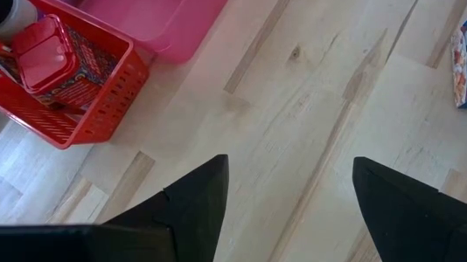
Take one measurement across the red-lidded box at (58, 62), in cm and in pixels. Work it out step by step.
Real size ≈ 6.8 cm
Edge pixels: (35, 96), (78, 33)
Size in the image = √((78 − 35)² + (96 − 33)²) = 76 px
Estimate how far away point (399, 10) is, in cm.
28.6
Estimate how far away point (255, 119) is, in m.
0.28
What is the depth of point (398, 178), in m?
0.08
